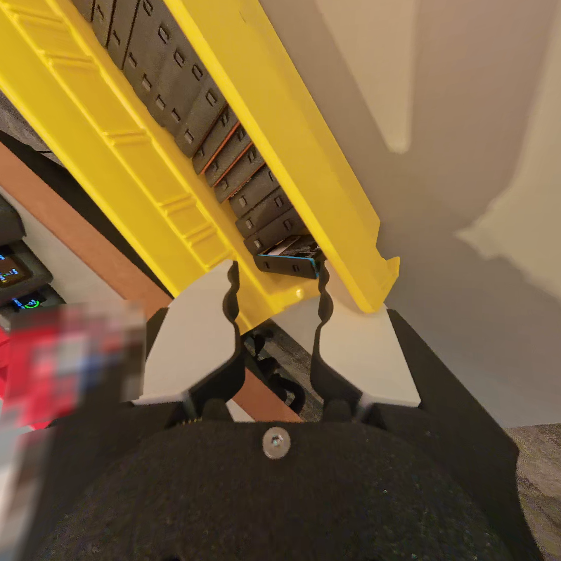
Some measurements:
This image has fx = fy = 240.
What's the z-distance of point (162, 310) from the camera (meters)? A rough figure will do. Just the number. 0.09
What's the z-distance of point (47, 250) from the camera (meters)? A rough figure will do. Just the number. 0.24
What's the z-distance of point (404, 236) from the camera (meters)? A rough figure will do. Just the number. 0.16
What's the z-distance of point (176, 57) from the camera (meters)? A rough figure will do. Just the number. 0.13
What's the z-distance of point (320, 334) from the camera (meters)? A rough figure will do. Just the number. 0.08
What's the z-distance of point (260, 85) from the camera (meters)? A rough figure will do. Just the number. 0.08
